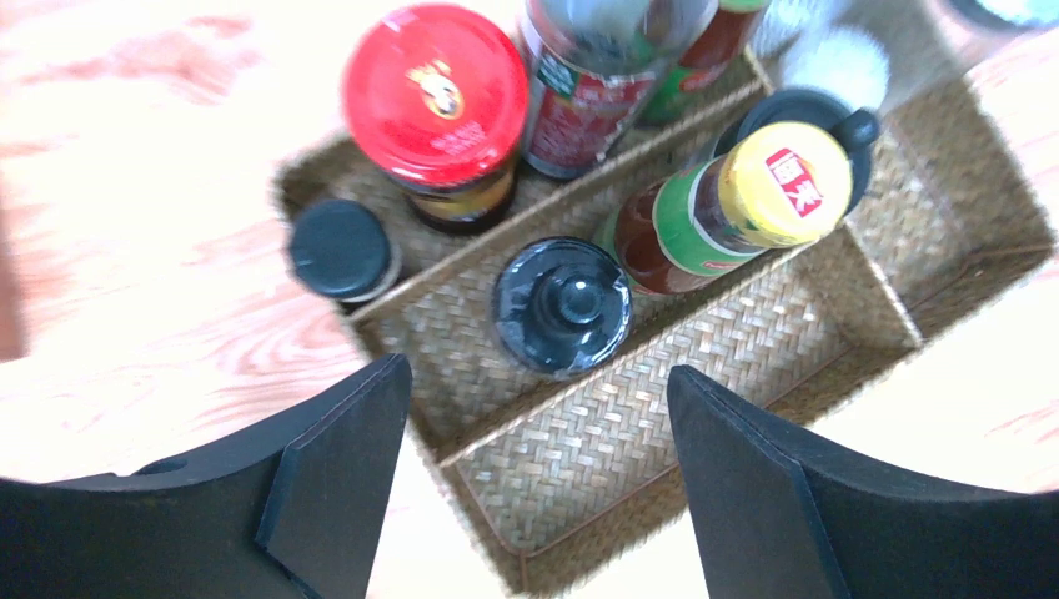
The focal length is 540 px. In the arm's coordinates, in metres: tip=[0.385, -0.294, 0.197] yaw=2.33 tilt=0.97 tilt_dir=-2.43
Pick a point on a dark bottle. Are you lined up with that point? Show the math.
Dark bottle: at (561, 293)
Going straight down, the gripper lands at: (527, 366)
Offset right in the image ≈ 0.011 m
Offset up in the image ≈ 0.026 m
Image right, in the arm's axes = (cos(yaw), sin(yaw)) = (cos(2.33), sin(2.33)) = (-0.688, 0.725)
Image up, in the arm's axes = (-sin(yaw), cos(yaw)) = (-0.725, -0.688)
Move = offset right × image right + offset up × image up = 0.011 × (-0.688, 0.725) + 0.026 × (-0.725, -0.688) = (-0.026, -0.010) m
Goal = tip + move = (0.385, -0.294) + (-0.026, -0.010) = (0.359, -0.304) m
Distance to move = √((-0.026)² + (-0.010)²) = 0.028 m
Lined up (within 0.02 m)? 0.028 ≥ 0.02, so no
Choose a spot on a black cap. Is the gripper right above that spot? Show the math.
Black cap: at (340, 243)
Going straight down, the gripper lands at: (527, 366)
Offset right in the image ≈ -0.075 m
Offset up in the image ≈ 0.047 m
Image right, in the arm's axes = (cos(yaw), sin(yaw)) = (cos(2.33), sin(2.33)) = (-0.688, 0.725)
Image up, in the arm's axes = (-sin(yaw), cos(yaw)) = (-0.725, -0.688)
Move = offset right × image right + offset up × image up = -0.075 × (-0.688, 0.725) + 0.047 × (-0.725, -0.688) = (0.018, -0.087) m
Goal = tip + move = (0.385, -0.294) + (0.018, -0.087) = (0.403, -0.381) m
Distance to move = √(0.018² + (-0.087)²) = 0.089 m
Lined up (within 0.02 m)? 0.089 ≥ 0.02, so no
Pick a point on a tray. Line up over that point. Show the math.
Tray: at (550, 454)
Going straight down, the gripper lands at: (527, 366)
Offset right in the image ≈ 0.019 m
Offset up in the image ≈ -0.055 m
Image right, in the arm's axes = (cos(yaw), sin(yaw)) = (cos(2.33), sin(2.33)) = (-0.688, 0.725)
Image up, in the arm's axes = (-sin(yaw), cos(yaw)) = (-0.725, -0.688)
Move = offset right × image right + offset up × image up = 0.019 × (-0.688, 0.725) + (-0.055) × (-0.725, -0.688) = (0.027, 0.052) m
Goal = tip + move = (0.385, -0.294) + (0.027, 0.052) = (0.412, -0.242) m
Distance to move = √(0.027² + 0.052²) = 0.059 m
Lined up before the move (within 0.02 m)? 0.059 ≥ 0.02, so no
